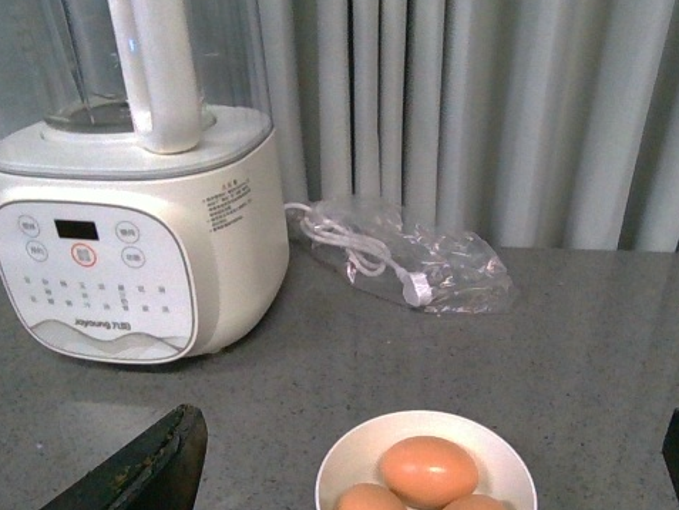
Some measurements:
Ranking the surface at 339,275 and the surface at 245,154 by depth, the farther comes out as the surface at 339,275.
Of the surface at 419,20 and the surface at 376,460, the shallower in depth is the surface at 376,460.
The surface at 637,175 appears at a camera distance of 636 mm.
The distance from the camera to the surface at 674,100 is 590 mm.
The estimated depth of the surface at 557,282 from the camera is 582 mm.
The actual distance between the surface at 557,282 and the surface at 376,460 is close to 335 mm.
